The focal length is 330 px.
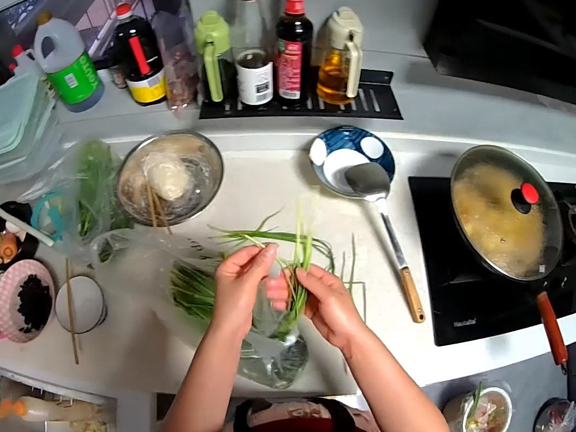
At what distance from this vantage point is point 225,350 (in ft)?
1.196

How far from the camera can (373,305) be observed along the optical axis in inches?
27.13

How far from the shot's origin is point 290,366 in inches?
21.80

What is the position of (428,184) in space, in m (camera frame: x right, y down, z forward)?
(0.376, -0.081, 0.831)

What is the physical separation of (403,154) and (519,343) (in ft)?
1.980

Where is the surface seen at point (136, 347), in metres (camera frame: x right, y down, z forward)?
(-0.316, 0.283, 0.616)

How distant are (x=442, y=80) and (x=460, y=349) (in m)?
0.684

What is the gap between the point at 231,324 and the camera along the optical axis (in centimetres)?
36.9

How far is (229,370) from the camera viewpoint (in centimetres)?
36.9

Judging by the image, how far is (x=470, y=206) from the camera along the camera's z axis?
0.677 m

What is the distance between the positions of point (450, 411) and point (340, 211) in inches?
43.14

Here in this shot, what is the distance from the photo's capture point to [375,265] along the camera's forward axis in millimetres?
734

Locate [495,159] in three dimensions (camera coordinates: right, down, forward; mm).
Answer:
(521, -138, 708)

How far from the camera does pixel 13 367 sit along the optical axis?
1.766 feet

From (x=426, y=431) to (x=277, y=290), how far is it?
11.12 inches

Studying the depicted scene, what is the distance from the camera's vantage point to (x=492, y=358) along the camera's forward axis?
0.616 metres

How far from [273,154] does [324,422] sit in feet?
2.072

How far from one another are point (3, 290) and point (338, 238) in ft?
2.730
